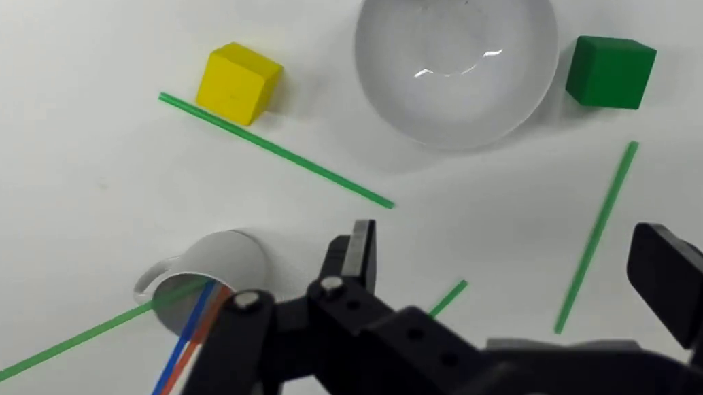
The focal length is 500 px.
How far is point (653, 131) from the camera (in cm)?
47.0
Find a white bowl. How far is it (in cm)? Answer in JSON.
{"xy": [453, 47], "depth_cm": 42.5}
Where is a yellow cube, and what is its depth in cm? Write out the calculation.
Position in the image: (237, 86)
Endpoints: (221, 115), (252, 50)
Apparent size = √((252 − 221)² + (115 − 50)²) = 72 px
Physical size ≈ 6.3 cm
Depth = focal length × physical size / apparent size = 500 × 6.3 / 72 = 43.8 cm
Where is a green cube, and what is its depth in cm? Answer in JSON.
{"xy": [610, 74], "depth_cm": 39.6}
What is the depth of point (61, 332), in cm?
58.8
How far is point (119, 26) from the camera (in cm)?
43.6
